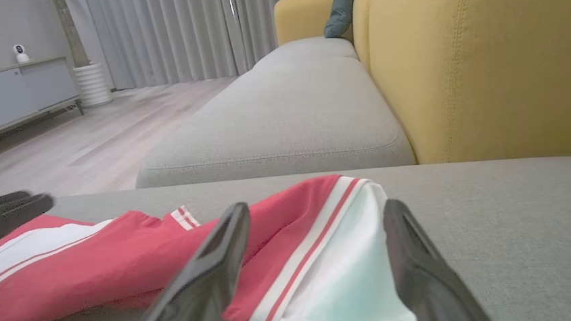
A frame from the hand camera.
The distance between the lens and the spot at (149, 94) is 3.50 metres.
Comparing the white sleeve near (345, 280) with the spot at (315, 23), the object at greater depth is the spot at (315, 23).
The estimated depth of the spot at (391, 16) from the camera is 0.88 metres.
